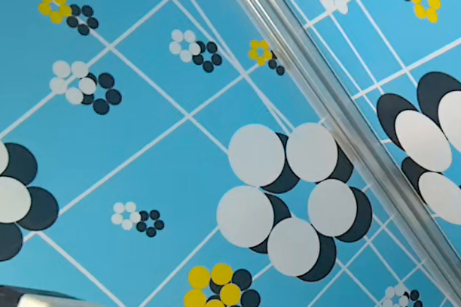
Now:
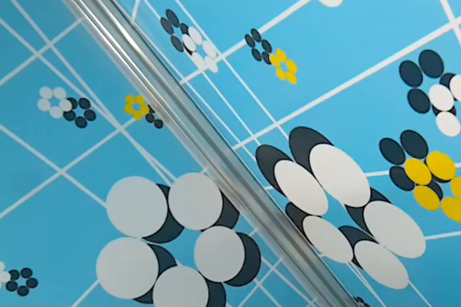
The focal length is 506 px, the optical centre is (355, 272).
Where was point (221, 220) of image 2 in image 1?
[335, 173]
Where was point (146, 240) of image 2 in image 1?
[263, 189]
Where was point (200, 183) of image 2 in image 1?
[317, 134]
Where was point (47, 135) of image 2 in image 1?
[177, 79]
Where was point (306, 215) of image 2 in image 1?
[424, 171]
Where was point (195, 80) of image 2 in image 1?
[321, 23]
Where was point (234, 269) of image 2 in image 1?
[345, 224]
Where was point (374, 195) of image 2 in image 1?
out of view
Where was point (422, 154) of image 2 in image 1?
out of view
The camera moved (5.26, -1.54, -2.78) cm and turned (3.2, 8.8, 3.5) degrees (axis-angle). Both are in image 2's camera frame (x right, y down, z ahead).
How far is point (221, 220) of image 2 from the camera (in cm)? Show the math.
In image 1: (335, 173)
Lens distortion: small, but non-square pixels can throw off triangulation
Depth by eye ≈ 75.9 cm
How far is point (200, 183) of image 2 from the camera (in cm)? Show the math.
In image 1: (317, 134)
Lens distortion: small, but non-square pixels can throw off triangulation
Depth by eye ≈ 74.0 cm
